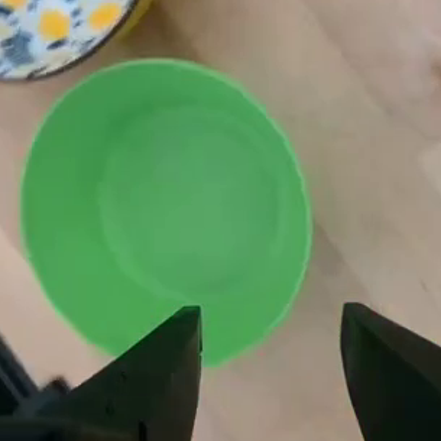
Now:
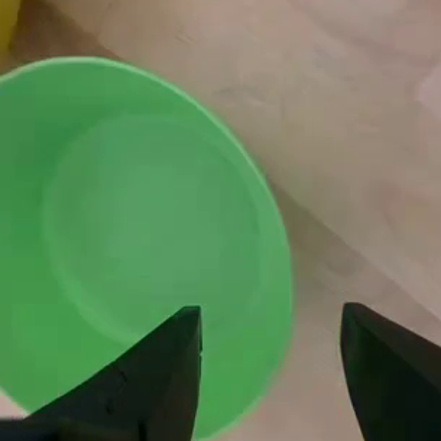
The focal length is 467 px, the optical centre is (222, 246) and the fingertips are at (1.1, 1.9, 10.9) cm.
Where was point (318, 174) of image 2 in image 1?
[334, 197]
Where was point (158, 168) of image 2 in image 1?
[212, 158]
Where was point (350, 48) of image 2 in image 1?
[383, 112]
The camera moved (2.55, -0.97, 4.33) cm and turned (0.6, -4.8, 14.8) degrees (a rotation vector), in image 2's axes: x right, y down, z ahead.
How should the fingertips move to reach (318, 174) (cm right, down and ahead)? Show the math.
In image 1: (334, 197)
Lens distortion: small
Corrected for the turn = (334, 197) rotated by (-0.6, 4.8, -14.8) degrees = (360, 168)
Disparity in x = 360 - 318 = 42 px
Pixels from centre = 360 - 222 = 138 px
Depth = (focal length · move right - pixels from centre · move ahead) / disparity = (467 · 2.55 - 138 · 4.33) / 42 = (1190.85 - 597.54) / 42 = 593.31 / 42 = 14.1 cm
Right of the camera = (x - centre x) · depth / focal length = (318 - 222) · 14.1 / 467 = 2.9 cm
Down from the camera = (y - centre y) · depth / focal length = (174 - 246) · 14.1 / 467 = -2.2 cm
Offset = (right, down, depth) - fingertips = (2.9, -2.2, 14.1) - (1.1, 1.9, 10.9) = (1.8, -4.1, 3.2) cm
Between the fingers? no
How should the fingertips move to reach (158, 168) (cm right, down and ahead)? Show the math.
In image 1: (212, 158)
Lens distortion: small
Corrected for the turn = (212, 158) rotated by (-0.6, 4.8, -14.8) degrees = (229, 163)
Disparity in x = 229 - 158 = 71 px
Pixels from centre = 229 - 222 = 7 px
Depth = (focal length · move right - pixels from centre · move ahead) / disparity = (467 · 2.55 - 7 · 4.33) / 71 = (1190.85 - 30.31) / 71 = 1160.54 / 71 = 16.3 cm
Right of the camera = (x - centre x) · depth / focal length = (158 - 222) · 16.3 / 467 = -2.2 cm
Down from the camera = (y - centre y) · depth / focal length = (168 - 246) · 16.3 / 467 = -2.7 cm
Offset = (right, down, depth) - fingertips = (-2.2, -2.7, 16.3) - (1.1, 1.9, 10.9) = (-3.3, -4.6, 5.4) cm
Between the fingers? no
